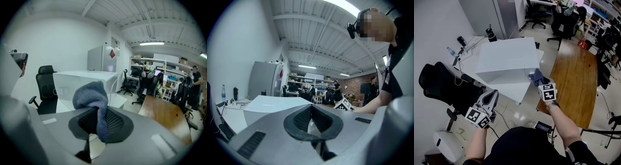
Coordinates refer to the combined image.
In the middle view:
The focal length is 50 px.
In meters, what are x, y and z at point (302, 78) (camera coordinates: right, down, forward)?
(-0.624, -0.147, 3.657)

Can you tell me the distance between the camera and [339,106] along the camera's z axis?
8.62 inches

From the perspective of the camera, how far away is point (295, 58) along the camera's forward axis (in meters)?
2.990

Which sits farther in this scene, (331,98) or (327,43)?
(327,43)

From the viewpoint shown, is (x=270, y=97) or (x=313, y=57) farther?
(x=313, y=57)

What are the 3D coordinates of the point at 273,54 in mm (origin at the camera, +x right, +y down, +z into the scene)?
(-1226, -858, 1280)

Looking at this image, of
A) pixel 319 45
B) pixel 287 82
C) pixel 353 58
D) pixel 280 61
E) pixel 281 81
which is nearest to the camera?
pixel 281 81

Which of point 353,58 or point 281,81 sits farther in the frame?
point 353,58

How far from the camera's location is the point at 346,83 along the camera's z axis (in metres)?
4.348

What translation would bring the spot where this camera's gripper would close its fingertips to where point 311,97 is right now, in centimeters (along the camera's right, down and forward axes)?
(2.1, 57.5, 158.2)

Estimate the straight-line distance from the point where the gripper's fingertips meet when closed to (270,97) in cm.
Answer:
45.2

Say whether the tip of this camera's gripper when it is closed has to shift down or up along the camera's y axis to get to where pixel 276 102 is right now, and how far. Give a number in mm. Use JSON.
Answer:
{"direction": "down", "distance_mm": 111}

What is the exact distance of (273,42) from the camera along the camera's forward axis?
105.4 centimetres

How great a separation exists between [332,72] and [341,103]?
4492 millimetres

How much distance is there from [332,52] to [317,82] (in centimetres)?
247.2

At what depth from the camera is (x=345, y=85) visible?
4418 mm

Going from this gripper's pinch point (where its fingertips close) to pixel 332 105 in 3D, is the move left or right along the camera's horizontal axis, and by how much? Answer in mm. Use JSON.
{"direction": "right", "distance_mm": 588}

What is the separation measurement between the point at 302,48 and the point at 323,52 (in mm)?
1033

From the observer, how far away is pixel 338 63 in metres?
2.850

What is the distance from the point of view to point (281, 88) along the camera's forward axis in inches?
76.41

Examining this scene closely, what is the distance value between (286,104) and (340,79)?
5.899 metres

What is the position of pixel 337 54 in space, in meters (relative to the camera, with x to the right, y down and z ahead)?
(1.322, -1.316, 2.110)

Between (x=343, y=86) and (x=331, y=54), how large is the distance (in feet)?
12.774

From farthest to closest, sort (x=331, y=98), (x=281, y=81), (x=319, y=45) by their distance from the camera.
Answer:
(x=319, y=45)
(x=331, y=98)
(x=281, y=81)

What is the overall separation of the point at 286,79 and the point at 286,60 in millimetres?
1424

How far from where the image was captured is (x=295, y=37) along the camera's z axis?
1457 mm

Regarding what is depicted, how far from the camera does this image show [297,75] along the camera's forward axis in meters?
3.375
